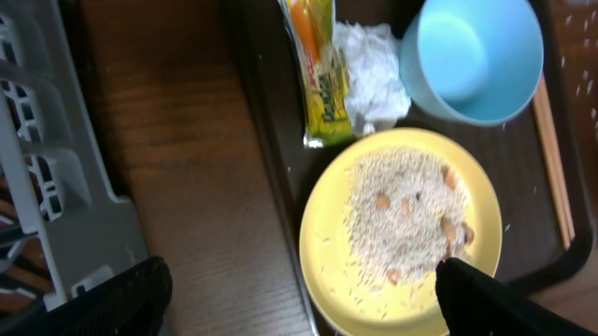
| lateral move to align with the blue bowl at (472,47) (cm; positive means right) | 15.9 |
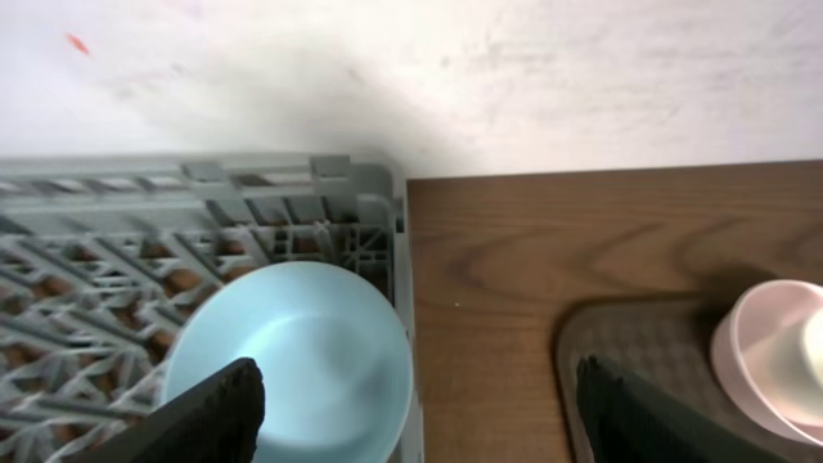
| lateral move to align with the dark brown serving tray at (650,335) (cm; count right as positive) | 19.4 |
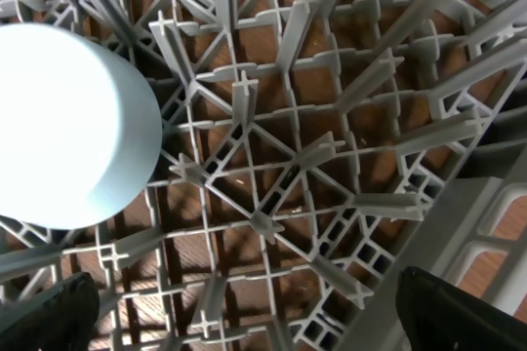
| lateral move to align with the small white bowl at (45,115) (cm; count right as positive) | -9.4 |
